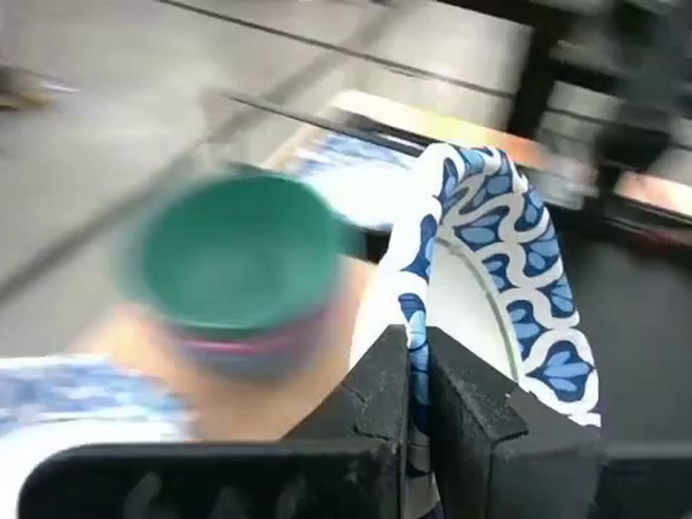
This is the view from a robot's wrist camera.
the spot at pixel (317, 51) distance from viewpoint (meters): 2.999
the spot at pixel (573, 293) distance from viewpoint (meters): 0.486
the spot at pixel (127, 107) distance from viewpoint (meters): 2.397
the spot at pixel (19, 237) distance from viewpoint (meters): 1.715
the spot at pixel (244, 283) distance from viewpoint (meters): 0.366
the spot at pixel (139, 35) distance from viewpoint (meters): 2.999
